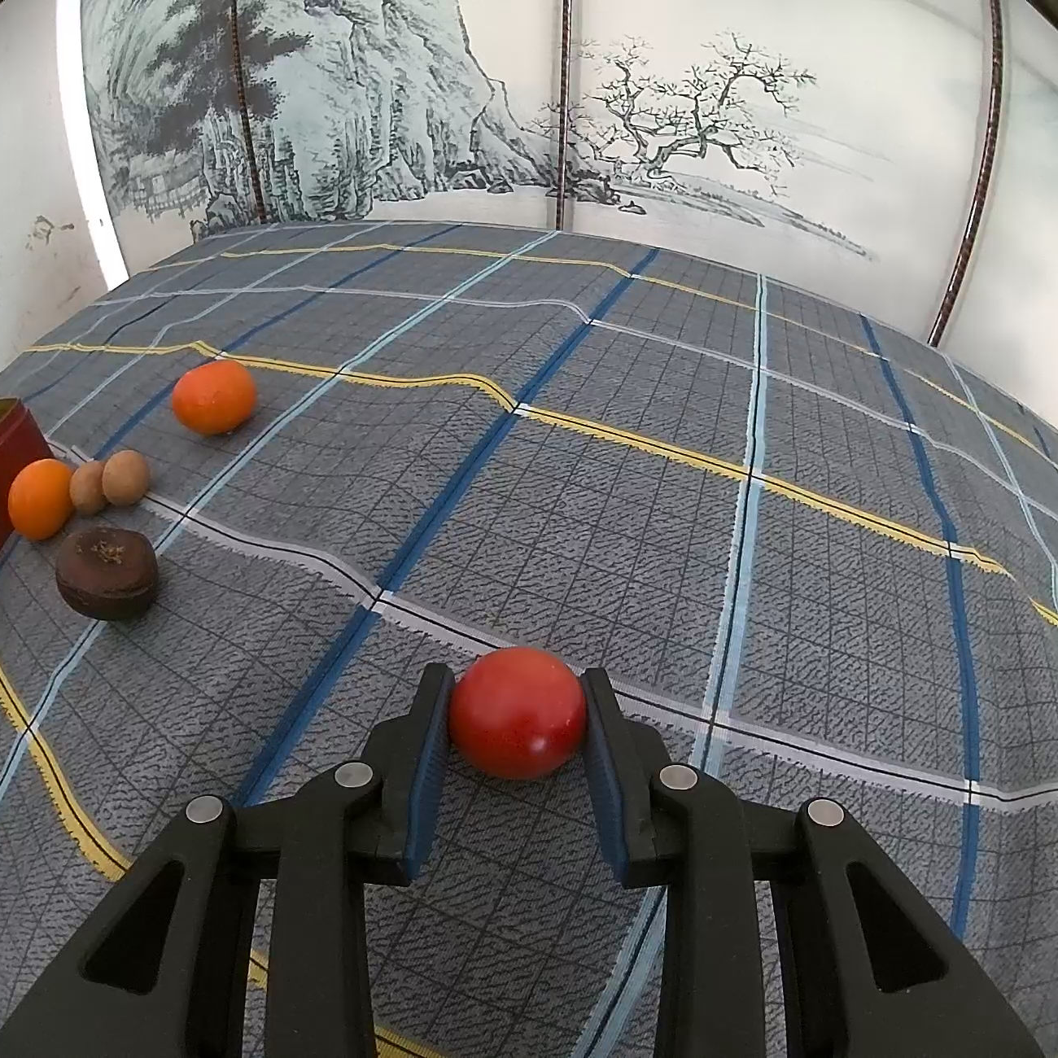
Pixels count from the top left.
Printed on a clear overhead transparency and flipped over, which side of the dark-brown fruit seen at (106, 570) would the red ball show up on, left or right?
left

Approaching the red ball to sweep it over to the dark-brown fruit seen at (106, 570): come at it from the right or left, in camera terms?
right

